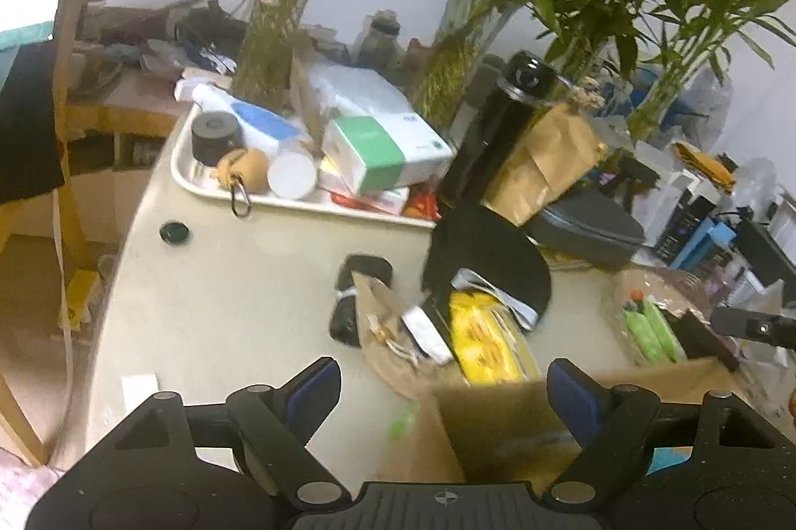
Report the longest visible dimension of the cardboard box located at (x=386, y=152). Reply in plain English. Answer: around 144 mm
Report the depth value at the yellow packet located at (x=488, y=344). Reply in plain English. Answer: 333 mm.
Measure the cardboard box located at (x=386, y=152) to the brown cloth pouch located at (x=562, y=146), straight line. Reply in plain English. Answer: Just about 255 mm.
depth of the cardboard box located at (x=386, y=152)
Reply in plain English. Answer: Roughly 447 mm.
